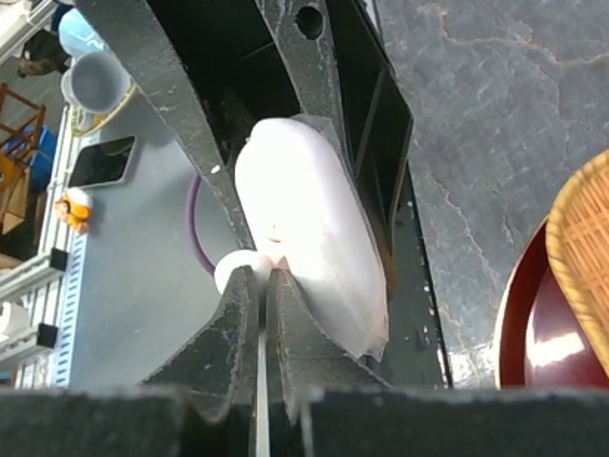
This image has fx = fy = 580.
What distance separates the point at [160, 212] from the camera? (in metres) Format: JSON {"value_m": 0.697}
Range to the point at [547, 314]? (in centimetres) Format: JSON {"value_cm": 38.5}
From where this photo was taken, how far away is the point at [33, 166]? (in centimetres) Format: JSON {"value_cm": 275.4}
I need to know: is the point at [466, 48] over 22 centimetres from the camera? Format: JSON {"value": true}
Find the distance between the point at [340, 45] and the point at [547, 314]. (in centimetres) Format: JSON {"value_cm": 27.3}
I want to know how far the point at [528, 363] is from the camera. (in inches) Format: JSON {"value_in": 15.0}
